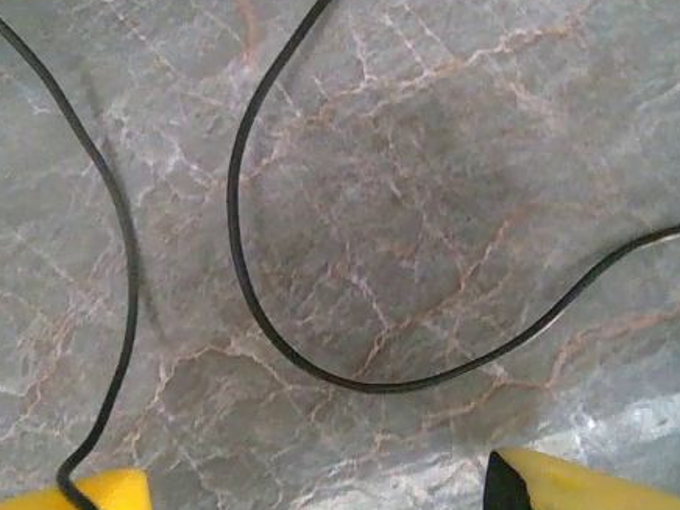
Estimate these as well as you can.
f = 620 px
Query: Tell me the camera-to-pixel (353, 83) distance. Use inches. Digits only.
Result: 4.2
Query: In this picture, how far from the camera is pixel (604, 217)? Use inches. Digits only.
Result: 4.3
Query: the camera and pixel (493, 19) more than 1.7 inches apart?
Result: Yep.
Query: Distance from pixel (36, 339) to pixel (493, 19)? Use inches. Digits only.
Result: 4.1
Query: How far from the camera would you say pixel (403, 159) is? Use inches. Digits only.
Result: 4.3
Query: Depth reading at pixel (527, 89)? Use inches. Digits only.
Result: 4.2
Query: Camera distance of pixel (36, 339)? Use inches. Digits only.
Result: 4.7
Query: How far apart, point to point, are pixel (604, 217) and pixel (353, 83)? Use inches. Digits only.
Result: 2.0
